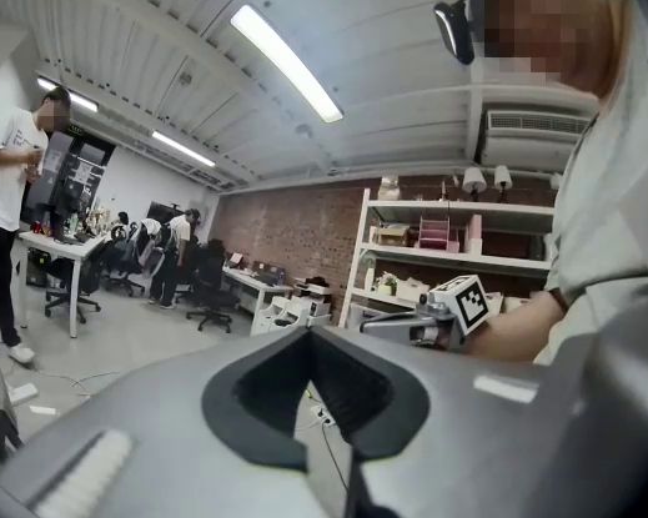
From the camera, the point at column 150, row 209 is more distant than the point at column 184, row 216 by 0.8 m.
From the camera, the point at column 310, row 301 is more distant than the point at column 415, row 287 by 0.8 m.
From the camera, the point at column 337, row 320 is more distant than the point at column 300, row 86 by 1.3 m.
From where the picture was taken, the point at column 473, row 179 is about 1.4 m away.
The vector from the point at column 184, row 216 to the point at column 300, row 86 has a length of 2.4 m.
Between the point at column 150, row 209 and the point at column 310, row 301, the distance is 4.2 m.
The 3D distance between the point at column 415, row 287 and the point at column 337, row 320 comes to 1.3 m.
